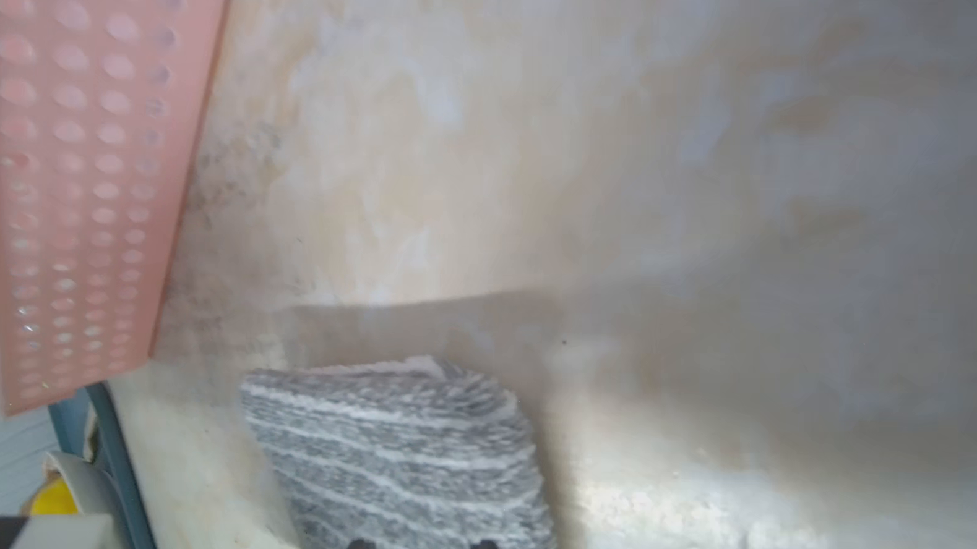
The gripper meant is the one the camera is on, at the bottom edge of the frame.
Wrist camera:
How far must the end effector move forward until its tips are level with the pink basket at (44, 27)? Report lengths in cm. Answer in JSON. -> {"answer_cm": 9.8}
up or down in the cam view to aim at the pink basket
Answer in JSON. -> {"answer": "up"}
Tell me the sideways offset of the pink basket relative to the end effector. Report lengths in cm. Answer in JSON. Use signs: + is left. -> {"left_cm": 13.2}
